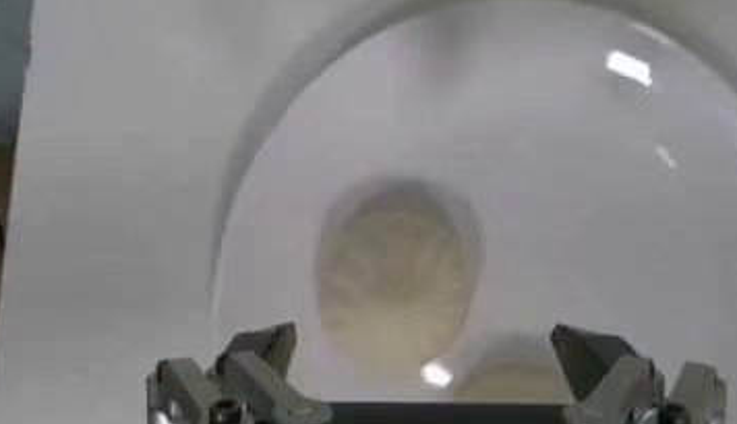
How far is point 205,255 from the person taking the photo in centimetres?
35.9

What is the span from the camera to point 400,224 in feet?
1.15

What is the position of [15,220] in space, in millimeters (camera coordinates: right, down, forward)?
(-178, 4, 352)

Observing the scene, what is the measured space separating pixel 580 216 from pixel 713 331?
0.10 metres

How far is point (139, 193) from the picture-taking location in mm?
357

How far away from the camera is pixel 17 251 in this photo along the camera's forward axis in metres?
0.35

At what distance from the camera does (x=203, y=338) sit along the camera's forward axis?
0.36m

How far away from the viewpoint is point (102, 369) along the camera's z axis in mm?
358

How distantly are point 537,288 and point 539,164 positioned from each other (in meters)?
0.07

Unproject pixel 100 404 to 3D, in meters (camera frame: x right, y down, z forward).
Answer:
(-0.136, 0.098, 0.358)

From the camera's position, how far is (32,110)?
353mm

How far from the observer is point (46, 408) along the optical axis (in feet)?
1.17

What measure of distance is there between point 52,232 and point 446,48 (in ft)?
0.72

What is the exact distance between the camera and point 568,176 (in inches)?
14.28

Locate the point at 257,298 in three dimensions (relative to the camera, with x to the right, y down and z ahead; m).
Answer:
(-0.054, 0.042, 0.343)

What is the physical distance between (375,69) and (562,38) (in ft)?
0.32

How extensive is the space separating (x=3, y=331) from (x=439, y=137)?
0.796ft

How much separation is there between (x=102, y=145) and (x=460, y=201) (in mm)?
187
